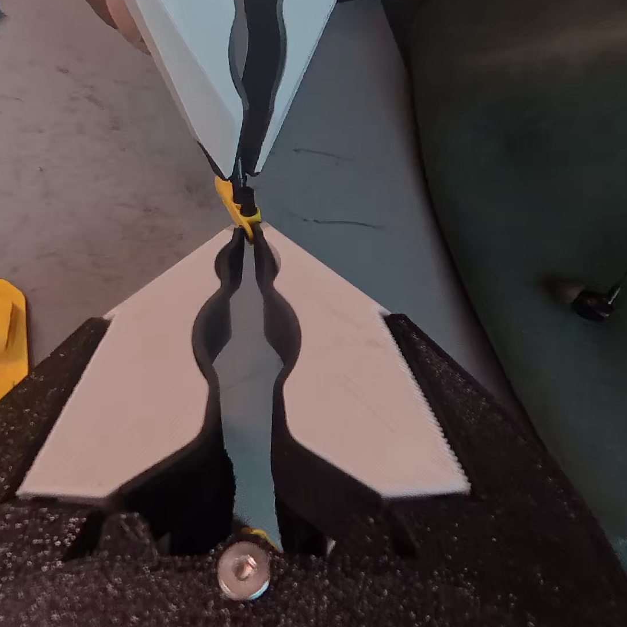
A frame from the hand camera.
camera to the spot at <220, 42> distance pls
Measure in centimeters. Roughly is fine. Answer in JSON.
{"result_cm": 11}
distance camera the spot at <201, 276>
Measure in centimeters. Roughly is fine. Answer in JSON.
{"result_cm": 11}
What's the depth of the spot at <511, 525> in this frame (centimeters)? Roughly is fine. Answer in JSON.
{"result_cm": 7}
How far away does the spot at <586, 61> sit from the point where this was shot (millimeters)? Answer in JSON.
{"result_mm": 204}
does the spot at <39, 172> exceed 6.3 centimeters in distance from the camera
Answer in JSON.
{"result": true}
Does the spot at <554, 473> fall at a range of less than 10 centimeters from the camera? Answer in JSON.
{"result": true}
